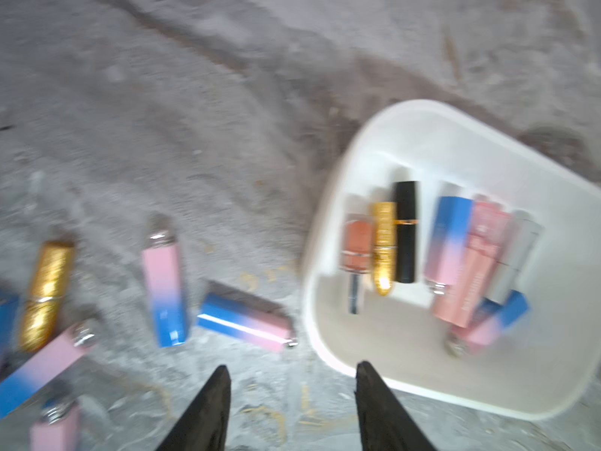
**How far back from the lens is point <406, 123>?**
Point <406, 123> sits about 16.2cm away.

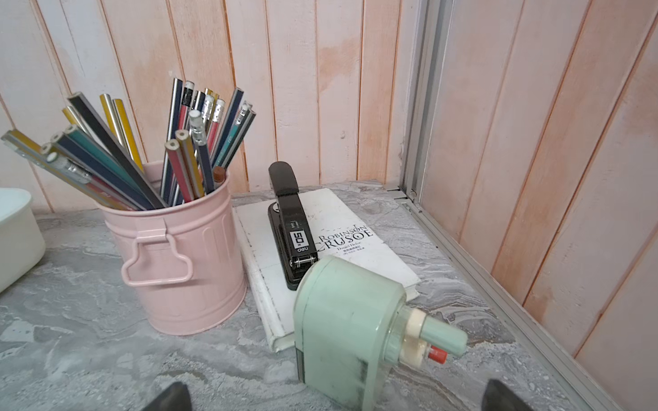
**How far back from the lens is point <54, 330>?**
Point <54, 330> sits about 27.3cm away.

